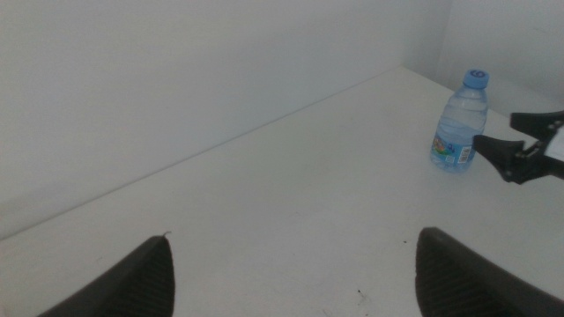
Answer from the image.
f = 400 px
The real width of the bottle at pixel (x=464, y=113) is roughly 6 centimeters.
The physical length of the bottle at pixel (x=464, y=113) comes to roughly 16 centimeters.
